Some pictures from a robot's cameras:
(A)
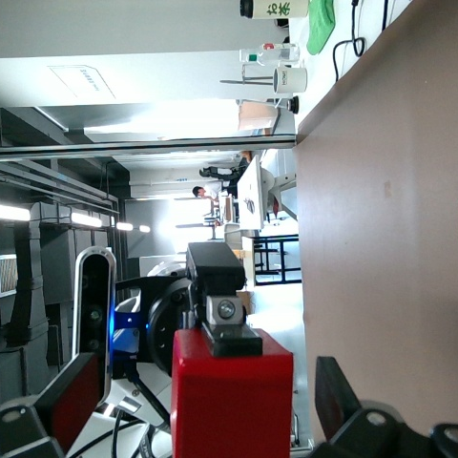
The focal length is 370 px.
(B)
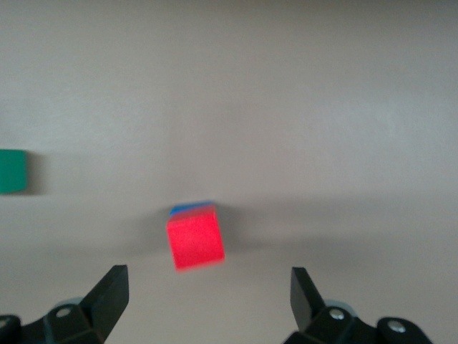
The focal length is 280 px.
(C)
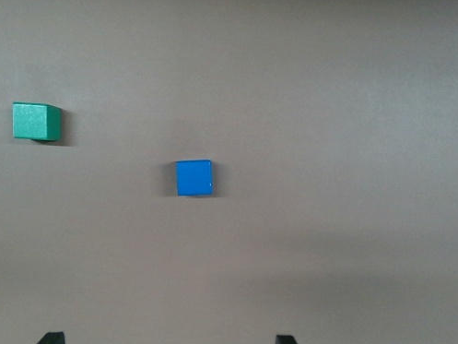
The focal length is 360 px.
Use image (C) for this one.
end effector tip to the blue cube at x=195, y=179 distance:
36.5 cm
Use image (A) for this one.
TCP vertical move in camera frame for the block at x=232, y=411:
down
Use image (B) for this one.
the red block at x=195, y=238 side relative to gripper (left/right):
left
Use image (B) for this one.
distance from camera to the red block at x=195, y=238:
26.7 cm
